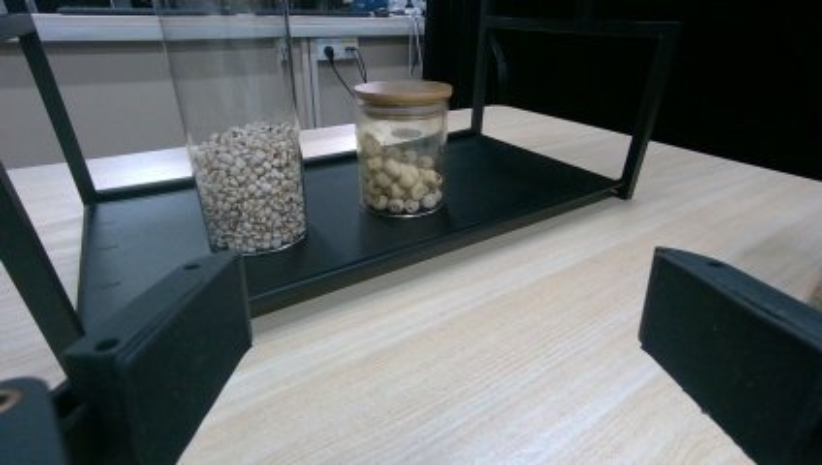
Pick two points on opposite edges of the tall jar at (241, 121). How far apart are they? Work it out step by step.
Physical size ≈ 6.3 cm
Opposite edges: (184, 129), (296, 115)
Apparent size = √((296 - 184)² + (129 - 115)²) = 113 px
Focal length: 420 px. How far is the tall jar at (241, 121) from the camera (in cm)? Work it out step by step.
Distance = focal length × physical size / apparent size = 420 × 6.3 / 113 = 23.4 cm
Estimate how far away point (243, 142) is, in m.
0.240
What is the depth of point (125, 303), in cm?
22.7
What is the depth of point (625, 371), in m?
0.200
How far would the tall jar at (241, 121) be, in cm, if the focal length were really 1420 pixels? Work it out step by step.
Distance = focal length × physical size / apparent size = 1420 × 6.3 / 113 = 79.2 cm
